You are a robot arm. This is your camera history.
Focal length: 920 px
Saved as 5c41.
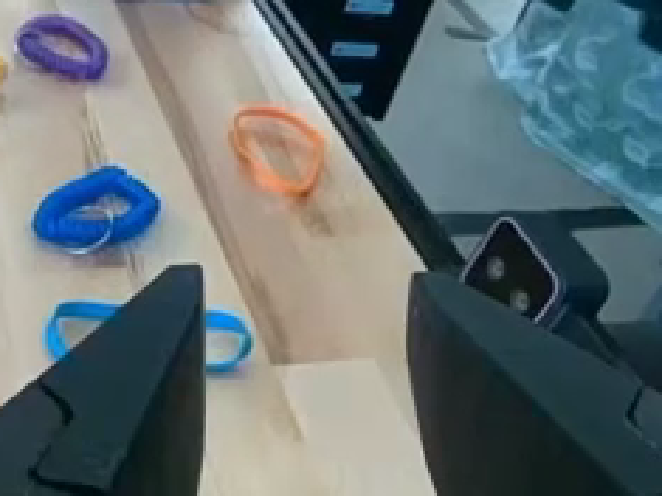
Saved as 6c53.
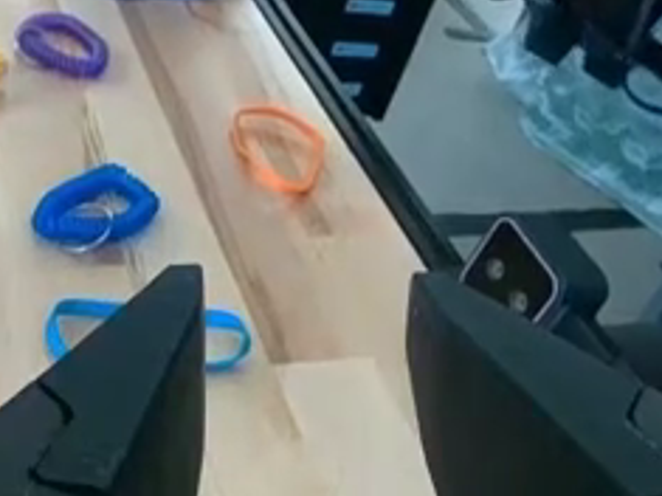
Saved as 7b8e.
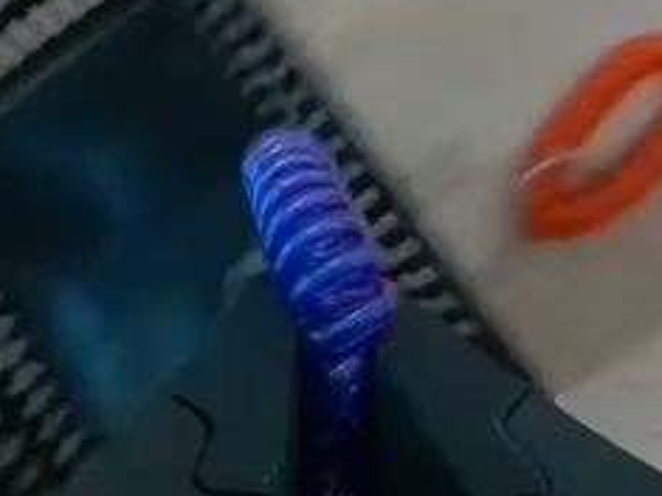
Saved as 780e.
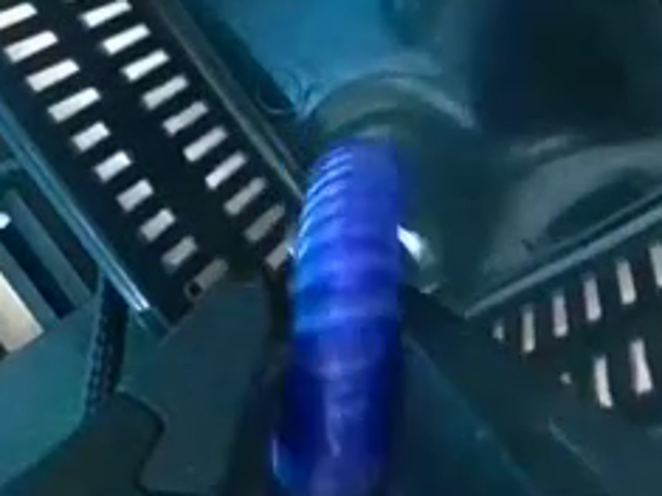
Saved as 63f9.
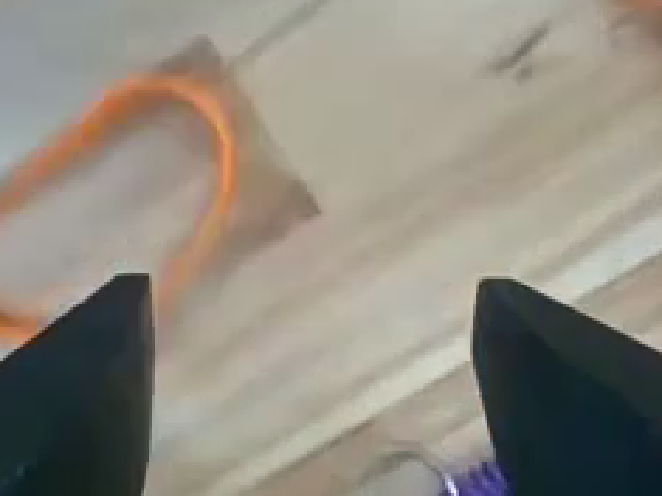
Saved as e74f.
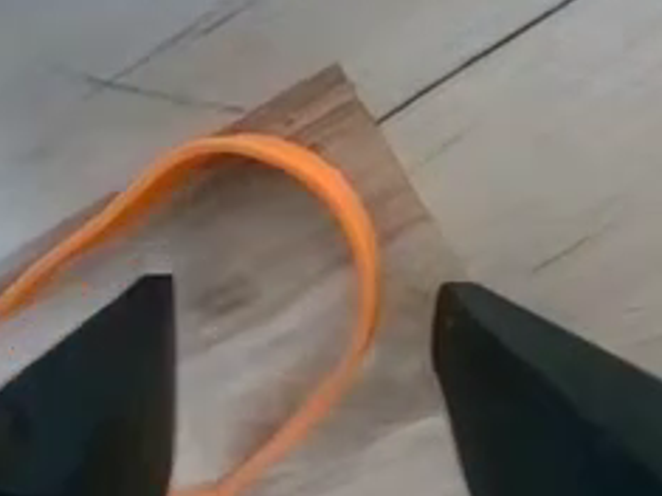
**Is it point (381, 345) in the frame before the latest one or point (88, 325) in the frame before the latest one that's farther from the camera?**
point (381, 345) in the frame before the latest one

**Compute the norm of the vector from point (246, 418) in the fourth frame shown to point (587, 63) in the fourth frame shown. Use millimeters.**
I get 126 millimetres.

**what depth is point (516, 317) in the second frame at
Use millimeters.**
Close to 94 millimetres.

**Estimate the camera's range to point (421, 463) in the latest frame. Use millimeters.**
Approximately 119 millimetres.

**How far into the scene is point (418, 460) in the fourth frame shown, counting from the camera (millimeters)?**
Maybe 84 millimetres.

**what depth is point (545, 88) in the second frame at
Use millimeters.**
Around 2477 millimetres.

